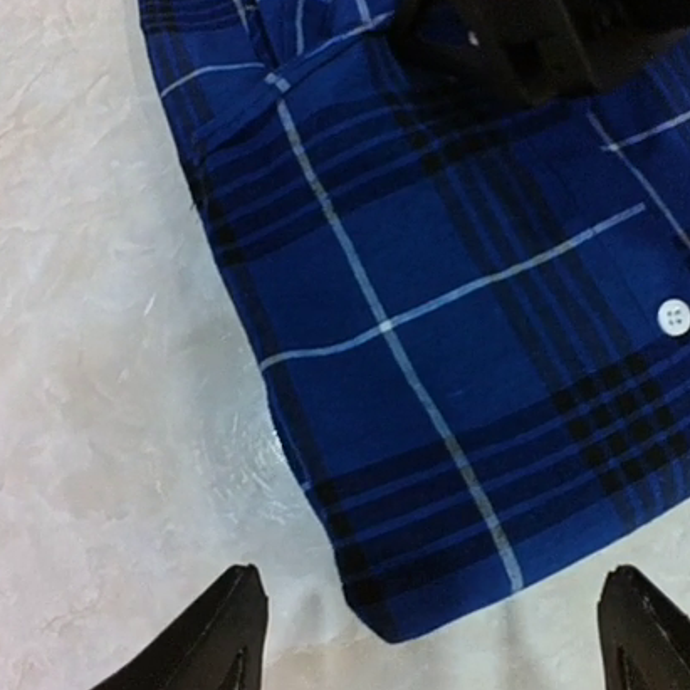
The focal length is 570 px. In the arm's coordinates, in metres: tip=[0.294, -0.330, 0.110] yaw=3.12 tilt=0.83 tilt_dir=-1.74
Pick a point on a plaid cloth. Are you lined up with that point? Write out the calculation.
Plaid cloth: pixel (452, 264)
Spot straight below the gripper: (398, 574)
Error right in the picture ≈ 0.017 m
Error up in the picture ≈ 0.097 m
Picture right, in the arm's axes = (cos(yaw), sin(yaw)) = (cos(3.12), sin(3.12)) = (-1.000, 0.022)
Picture up, in the arm's axes = (-sin(yaw), cos(yaw)) = (-0.022, -1.000)
Move = error right × picture right + error up × picture up = 0.017 × (-1.000, 0.022) + 0.097 × (-0.022, -1.000) = (-0.019, -0.097) m
New position = tip + move = (0.294, -0.330) + (-0.019, -0.097) = (0.275, -0.427) m
Distance to move = √((-0.019)² + (-0.097)²) = 0.099 m
Lined up (within 0.02 m)? 0.099 ≥ 0.02, so no
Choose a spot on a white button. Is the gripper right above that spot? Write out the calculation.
White button: pixel (675, 314)
Spot straight below the gripper: (398, 574)
Error right in the picture ≈ 0.094 m
Error up in the picture ≈ 0.081 m
Picture right, in the arm's axes = (cos(yaw), sin(yaw)) = (cos(3.12), sin(3.12)) = (-1.000, 0.022)
Picture up, in the arm's axes = (-sin(yaw), cos(yaw)) = (-0.022, -1.000)
Move = error right × picture right + error up × picture up = 0.094 × (-1.000, 0.022) + 0.081 × (-0.022, -1.000) = (-0.096, -0.079) m
New position = tip + move = (0.294, -0.330) + (-0.096, -0.079) = (0.198, -0.409) m
Distance to move = √((-0.096)² + (-0.079)²) = 0.124 m
Lined up (within 0.02 m)? 0.124 ≥ 0.02, so no
